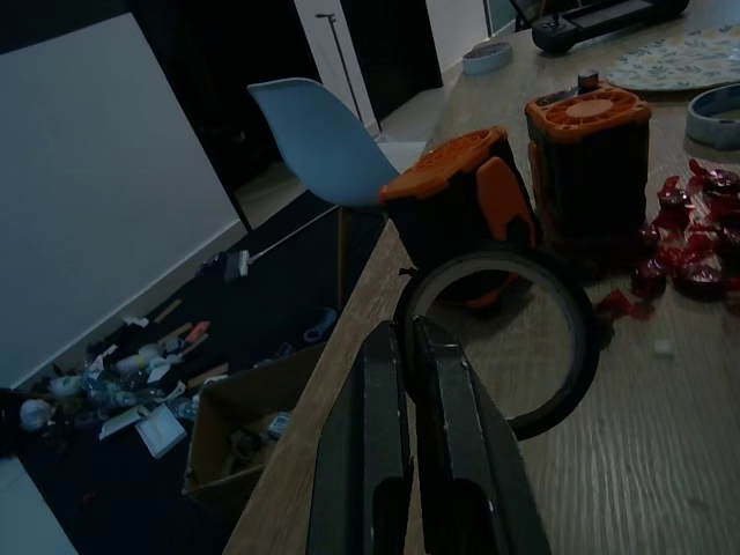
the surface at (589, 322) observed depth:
101 millimetres
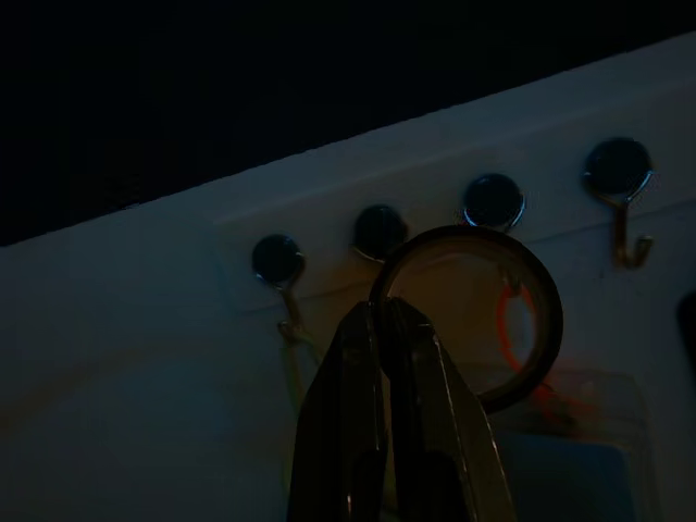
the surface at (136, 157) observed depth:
177 millimetres
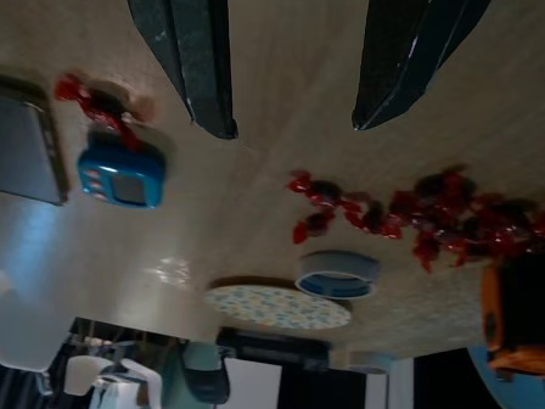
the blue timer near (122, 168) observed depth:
323 millimetres
